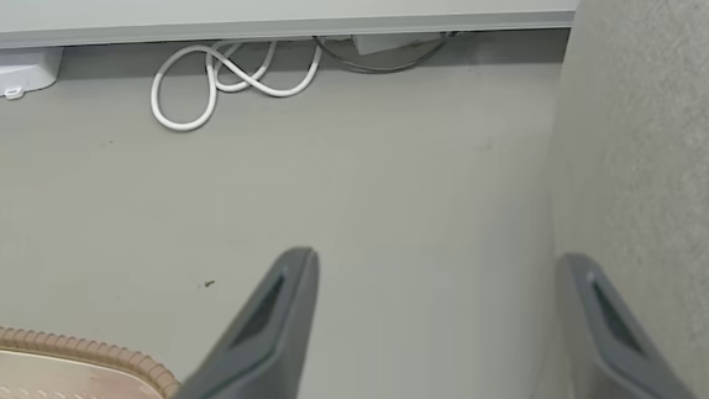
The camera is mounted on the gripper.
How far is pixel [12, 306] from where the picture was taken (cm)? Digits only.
56.7
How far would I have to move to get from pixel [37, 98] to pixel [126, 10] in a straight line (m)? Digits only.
0.175
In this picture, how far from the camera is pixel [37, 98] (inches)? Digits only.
30.8
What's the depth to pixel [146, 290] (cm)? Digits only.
55.9
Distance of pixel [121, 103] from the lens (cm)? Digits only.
75.6
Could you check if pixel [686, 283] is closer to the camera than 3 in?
nope
